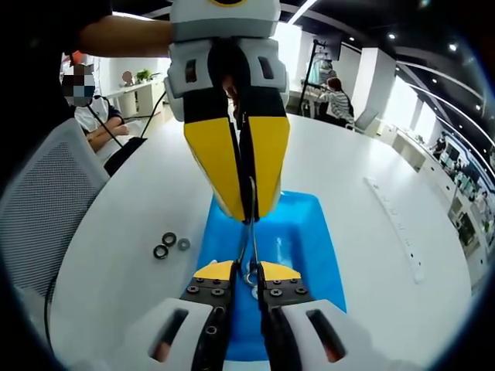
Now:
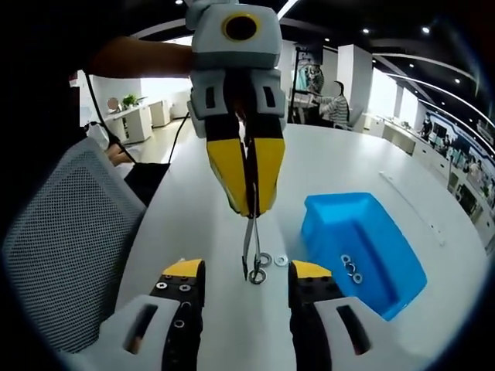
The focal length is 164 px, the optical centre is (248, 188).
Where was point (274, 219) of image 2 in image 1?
[199, 204]
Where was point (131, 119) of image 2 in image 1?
[142, 93]
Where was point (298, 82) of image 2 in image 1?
[311, 74]
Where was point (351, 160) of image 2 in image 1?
[333, 158]
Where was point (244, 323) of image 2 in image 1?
[131, 287]
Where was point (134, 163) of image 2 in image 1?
[130, 137]
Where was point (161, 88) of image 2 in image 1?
hidden
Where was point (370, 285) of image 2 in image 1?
hidden
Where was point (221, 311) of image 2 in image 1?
[121, 271]
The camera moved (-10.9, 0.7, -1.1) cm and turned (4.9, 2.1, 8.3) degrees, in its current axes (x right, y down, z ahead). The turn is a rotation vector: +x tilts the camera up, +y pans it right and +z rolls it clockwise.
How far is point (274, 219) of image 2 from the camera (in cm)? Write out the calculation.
In image 1: (199, 204)
Lens distortion: small
Corrected for the turn = (199, 204) rotated by (-4.9, -2.1, -8.3) degrees = (196, 226)
Disparity in x = 196 - 274 = -78 px
Pixels from centre = 196 - 248 = -52 px
Depth = (focal length * move right - pixels from centre * move ahead) / disparity = (164 * (-10.9) - (-52) * (-1.1)) / (-78) = (-1787.6 - 57.2) / (-78) = -1844.8 / (-78) = 23.7 cm
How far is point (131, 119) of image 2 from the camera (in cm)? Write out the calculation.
In image 1: (142, 93)
Lens distortion: too large to triangulate
Depth by eye ~ 237.5 cm
